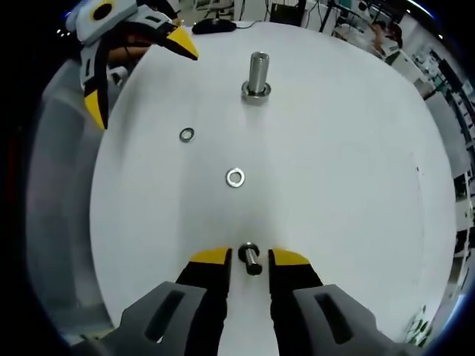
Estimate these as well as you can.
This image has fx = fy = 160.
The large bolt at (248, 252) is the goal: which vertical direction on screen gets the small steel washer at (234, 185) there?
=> Down
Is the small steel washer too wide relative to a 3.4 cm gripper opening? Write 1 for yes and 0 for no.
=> 0
